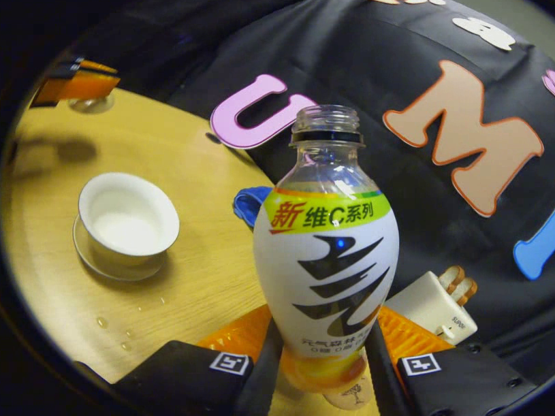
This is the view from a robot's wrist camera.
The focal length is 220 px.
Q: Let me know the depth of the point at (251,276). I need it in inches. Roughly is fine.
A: Around 11 inches.
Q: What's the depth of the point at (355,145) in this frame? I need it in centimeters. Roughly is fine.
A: 8 centimeters from the camera.
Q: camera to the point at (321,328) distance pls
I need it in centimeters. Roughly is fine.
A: About 8 centimeters from the camera.
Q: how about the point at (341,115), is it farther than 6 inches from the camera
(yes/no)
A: no
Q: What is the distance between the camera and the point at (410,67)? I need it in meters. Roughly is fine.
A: 0.43 meters, roughly.
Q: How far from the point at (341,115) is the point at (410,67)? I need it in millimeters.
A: Straight line: 646 millimeters.
